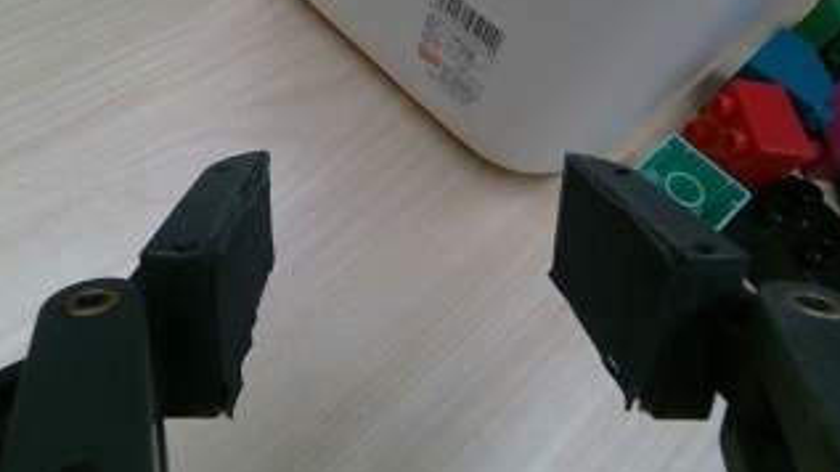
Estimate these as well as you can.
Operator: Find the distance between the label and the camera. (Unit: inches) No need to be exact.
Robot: 7in.
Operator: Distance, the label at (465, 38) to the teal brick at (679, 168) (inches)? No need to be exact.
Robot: 4in.
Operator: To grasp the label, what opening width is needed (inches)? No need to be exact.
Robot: 1in.
